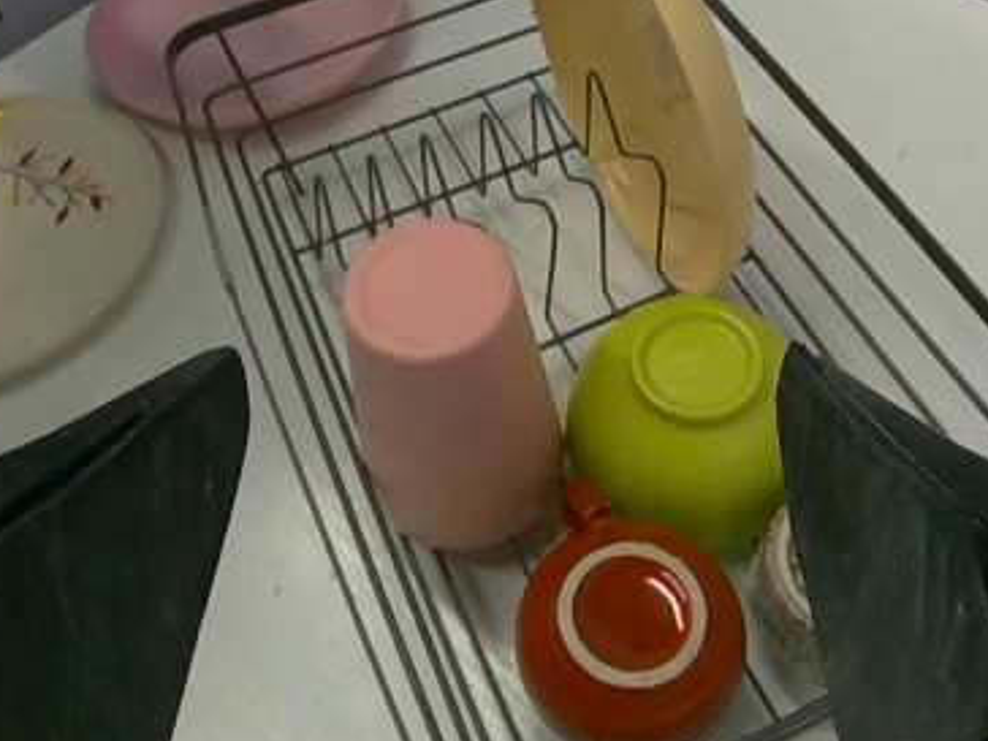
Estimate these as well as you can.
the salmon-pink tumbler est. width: 7.1 centimeters
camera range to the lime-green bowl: 41.8 centimeters
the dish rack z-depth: 62.2 centimeters
